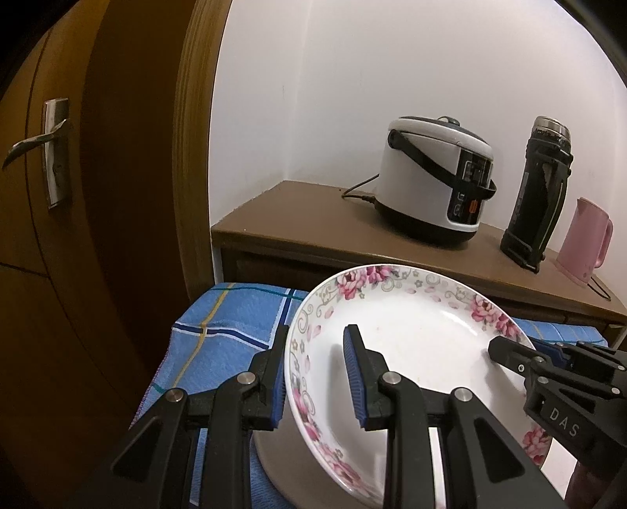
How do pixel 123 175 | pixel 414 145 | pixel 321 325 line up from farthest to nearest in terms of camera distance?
pixel 414 145
pixel 123 175
pixel 321 325

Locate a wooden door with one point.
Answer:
(98, 196)

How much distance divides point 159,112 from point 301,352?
254 millimetres

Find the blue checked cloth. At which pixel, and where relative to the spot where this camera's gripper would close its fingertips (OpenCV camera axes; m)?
(235,325), offset (-0.079, 0.020, 0.092)

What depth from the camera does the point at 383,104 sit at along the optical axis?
1.702ft

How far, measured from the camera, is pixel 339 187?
652mm

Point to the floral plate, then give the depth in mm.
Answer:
[411,352], 140 mm

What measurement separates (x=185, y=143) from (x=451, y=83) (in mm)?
694

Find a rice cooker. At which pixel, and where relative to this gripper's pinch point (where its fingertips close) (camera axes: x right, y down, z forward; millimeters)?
[434,184], offset (176, -161, 181)

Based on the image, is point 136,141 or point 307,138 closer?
point 136,141

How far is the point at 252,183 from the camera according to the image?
0.430 meters

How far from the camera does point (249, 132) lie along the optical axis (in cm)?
35.0

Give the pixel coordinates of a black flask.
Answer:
(540,192)

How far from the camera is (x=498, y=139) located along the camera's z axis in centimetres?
49.2

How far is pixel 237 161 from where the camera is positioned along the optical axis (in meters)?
0.338

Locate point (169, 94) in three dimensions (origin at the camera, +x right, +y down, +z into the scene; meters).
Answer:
(-0.143, -0.172, 0.155)

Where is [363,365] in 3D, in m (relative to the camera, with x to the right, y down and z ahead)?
(0.018, 0.037, 0.087)

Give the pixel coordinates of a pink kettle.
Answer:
(583,239)

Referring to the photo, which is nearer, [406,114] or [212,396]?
[212,396]

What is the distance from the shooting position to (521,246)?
364 millimetres

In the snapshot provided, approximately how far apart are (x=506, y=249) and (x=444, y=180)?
27.0cm

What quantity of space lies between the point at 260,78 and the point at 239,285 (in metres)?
0.350

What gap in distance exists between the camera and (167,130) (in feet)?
0.575
